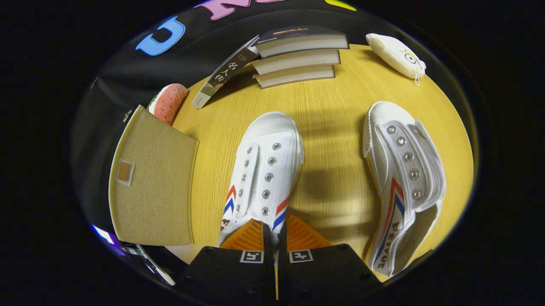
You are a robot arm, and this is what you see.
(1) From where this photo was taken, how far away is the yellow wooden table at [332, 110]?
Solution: 198 millimetres
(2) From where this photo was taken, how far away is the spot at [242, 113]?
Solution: 271 millimetres
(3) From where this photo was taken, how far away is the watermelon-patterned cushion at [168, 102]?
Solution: 377 millimetres
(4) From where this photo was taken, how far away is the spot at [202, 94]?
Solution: 295 millimetres
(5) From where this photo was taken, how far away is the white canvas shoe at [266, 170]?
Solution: 140 millimetres
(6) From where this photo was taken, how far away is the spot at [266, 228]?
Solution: 108 millimetres
